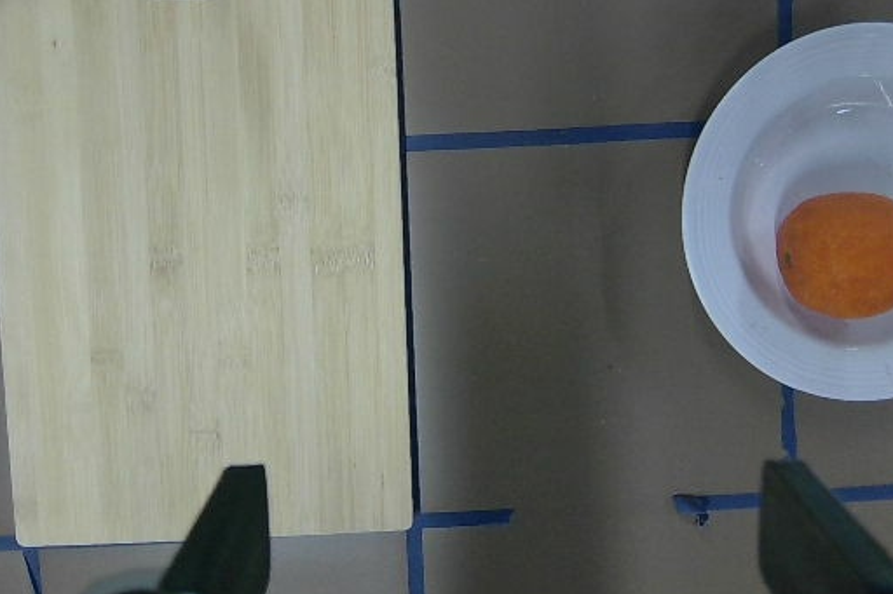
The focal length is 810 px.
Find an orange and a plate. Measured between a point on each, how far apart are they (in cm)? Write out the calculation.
Orange: pixel (848, 244), depth ≈ 44.5 cm
Plate: pixel (883, 108), depth ≈ 48.9 cm
Offset in the image plane ≈ 9.1 cm
Depth offset = 48.9 − 44.5 = 4.4 cm
Straight-line distance = √(offset in the image plane² + depth offset²) = √(9.1² + 4.4²) = 10.1 cm
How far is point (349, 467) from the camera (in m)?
0.500
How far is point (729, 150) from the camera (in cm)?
47.2
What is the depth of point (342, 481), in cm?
50.0
